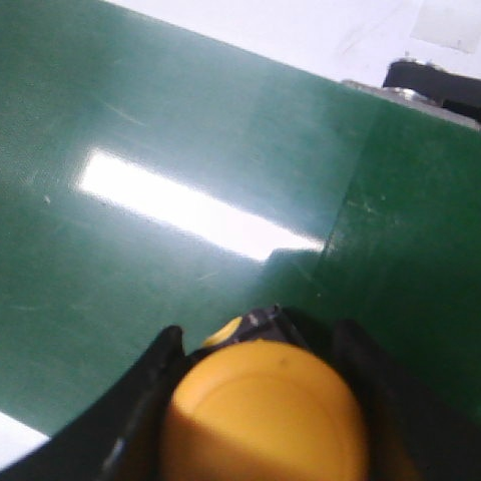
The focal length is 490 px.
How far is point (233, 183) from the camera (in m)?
0.167
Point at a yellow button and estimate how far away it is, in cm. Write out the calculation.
Pixel: (262, 411)
Opposite edges: (167, 410), (360, 410)
Apparent size = 360 - 167 = 193 px
Actual size ≈ 3.4 cm
Distance = focal length · actual size / apparent size = 490 · 3.4 / 193 = 8.6 cm
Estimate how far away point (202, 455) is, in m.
0.081
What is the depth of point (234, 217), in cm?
16.6
